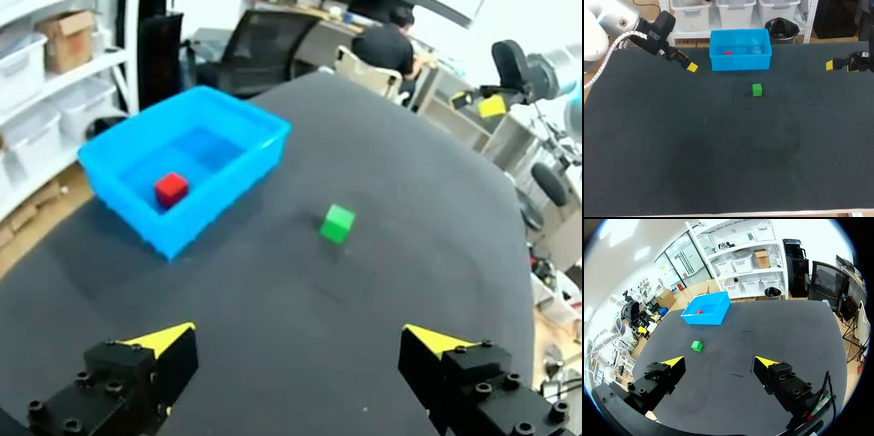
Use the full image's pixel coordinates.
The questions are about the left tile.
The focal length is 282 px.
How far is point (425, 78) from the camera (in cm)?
198.4
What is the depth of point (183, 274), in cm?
26.5
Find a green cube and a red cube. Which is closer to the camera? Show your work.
Green cube: pixel (337, 221), depth ≈ 32.9 cm
Red cube: pixel (171, 187), depth ≈ 29.4 cm
Comparison: 29.4 < 32.9
Closer to the camera: red cube
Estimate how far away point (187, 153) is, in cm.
37.7
